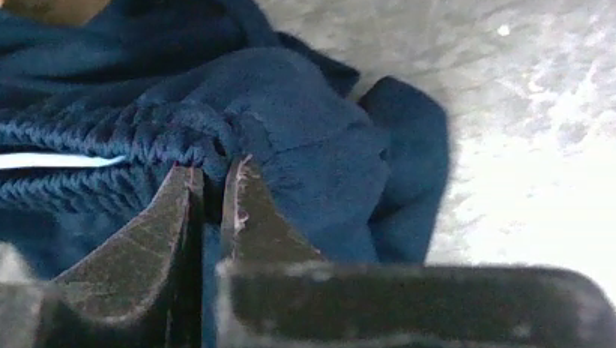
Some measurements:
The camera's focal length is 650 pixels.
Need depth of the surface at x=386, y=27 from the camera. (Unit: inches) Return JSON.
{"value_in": 14.6}
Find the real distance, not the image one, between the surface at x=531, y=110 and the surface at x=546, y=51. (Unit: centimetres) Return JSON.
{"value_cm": 3.3}
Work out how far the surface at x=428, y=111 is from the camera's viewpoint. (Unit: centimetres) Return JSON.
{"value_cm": 36.5}
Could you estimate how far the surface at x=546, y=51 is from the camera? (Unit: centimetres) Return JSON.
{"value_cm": 36.6}
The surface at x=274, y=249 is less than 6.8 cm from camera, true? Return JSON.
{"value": false}
